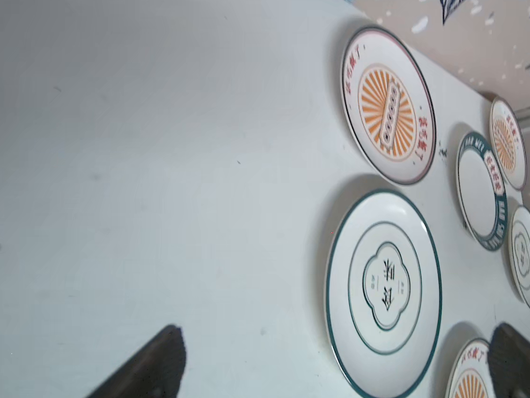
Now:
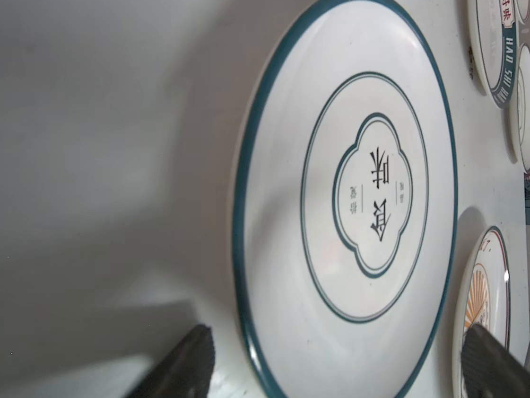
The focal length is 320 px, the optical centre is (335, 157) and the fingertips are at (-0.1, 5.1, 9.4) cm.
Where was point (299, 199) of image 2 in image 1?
[347, 274]
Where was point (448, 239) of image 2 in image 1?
[434, 325]
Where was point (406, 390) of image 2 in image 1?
[406, 395]
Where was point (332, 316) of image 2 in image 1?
[362, 343]
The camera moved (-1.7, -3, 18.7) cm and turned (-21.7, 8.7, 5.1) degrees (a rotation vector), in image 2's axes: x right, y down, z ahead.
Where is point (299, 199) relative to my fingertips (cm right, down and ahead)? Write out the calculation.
In image 1: (347, 274)
Lens distortion: small, but non-square pixels can throw off triangulation
Estimated depth ~ 12.6 cm
Right of the camera ~ -1.4 cm
Down from the camera ~ 1.5 cm
Offset = (right, down, depth) - fingertips = (-1.4, 1.5, 12.6) - (-0.1, 5.1, 9.4) = (-1.3, -3.6, 3.2) cm
Between the fingers? no
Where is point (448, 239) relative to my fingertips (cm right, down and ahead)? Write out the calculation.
In image 1: (434, 325)
Lens distortion: small
Corrected for the turn = (434, 325) rotated by (21.7, -8.7, -5.1) degrees = (382, 182)
Disparity in x = 382 - 448 = -66 px
Pixels from centre = 382 - 335 = 47 px
Depth = (focal length * move right - pixels from centre * move ahead) / disparity = (320 * (-1.7) - 47 * 18.7) / (-66) = (-544 - 878.9) / (-66) = -1422.9 / (-66) = 21.6 cm
Right of the camera ~ 7.6 cm
Down from the camera ~ 5.2 cm
Offset = (right, down, depth) - fingertips = (7.6, 5.2, 21.6) - (-0.1, 5.1, 9.4) = (7.7, 0.1, 12.2) cm
Between the fingers? no
